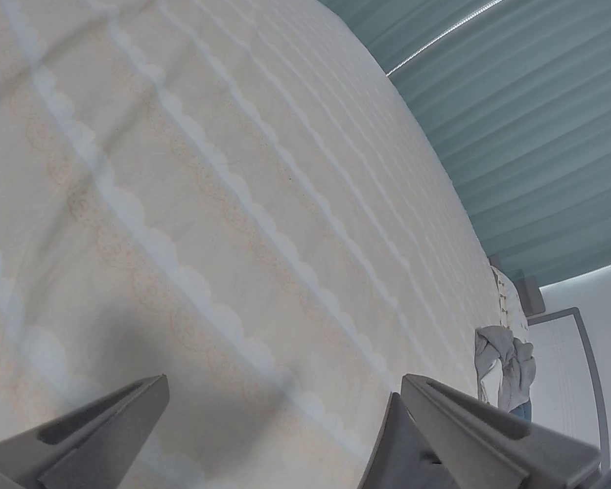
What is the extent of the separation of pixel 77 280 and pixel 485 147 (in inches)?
68.08

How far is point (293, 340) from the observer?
168 mm

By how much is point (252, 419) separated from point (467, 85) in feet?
5.503

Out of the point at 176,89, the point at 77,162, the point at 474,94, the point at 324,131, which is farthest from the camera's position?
the point at 474,94

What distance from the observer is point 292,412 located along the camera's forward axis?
146 mm

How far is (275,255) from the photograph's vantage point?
0.185 m

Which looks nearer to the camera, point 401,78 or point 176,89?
point 176,89

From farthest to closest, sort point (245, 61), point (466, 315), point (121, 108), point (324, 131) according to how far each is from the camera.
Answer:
point (466, 315) → point (324, 131) → point (245, 61) → point (121, 108)

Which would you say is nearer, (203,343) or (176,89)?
(203,343)

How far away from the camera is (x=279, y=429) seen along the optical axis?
5.29 inches

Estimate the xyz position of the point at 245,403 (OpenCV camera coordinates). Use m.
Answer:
(-0.033, 0.091, 0.127)

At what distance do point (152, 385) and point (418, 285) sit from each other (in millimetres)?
362

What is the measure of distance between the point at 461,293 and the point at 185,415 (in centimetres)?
62.7

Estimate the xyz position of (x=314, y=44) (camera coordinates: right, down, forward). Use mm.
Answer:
(25, -415, 450)

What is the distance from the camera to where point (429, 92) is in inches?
49.26

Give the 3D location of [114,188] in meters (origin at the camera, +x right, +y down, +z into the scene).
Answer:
(-0.104, -0.032, 0.116)

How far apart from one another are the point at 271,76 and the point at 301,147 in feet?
0.352

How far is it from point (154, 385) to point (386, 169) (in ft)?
1.454

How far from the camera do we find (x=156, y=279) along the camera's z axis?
118mm

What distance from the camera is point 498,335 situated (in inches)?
20.94

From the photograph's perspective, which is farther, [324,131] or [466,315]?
[466,315]

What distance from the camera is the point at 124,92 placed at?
135 millimetres

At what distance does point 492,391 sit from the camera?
17.56 inches
